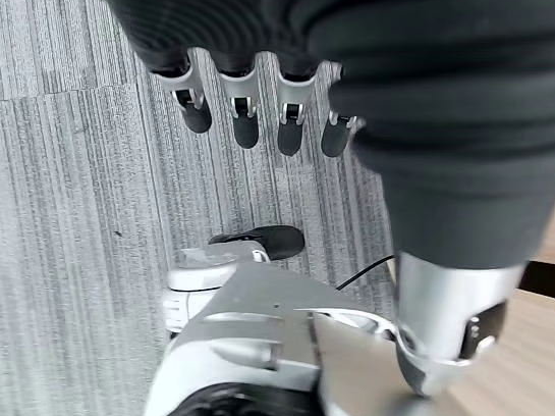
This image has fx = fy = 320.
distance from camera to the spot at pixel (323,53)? 6.3 centimeters
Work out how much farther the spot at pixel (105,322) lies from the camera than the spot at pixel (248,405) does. 50.5 centimeters
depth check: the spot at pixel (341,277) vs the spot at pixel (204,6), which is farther the spot at pixel (341,277)
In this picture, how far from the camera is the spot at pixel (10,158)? 58.7 centimeters
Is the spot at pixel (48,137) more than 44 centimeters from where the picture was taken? yes
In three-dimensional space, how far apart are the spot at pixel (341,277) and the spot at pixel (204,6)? 58.5 centimeters
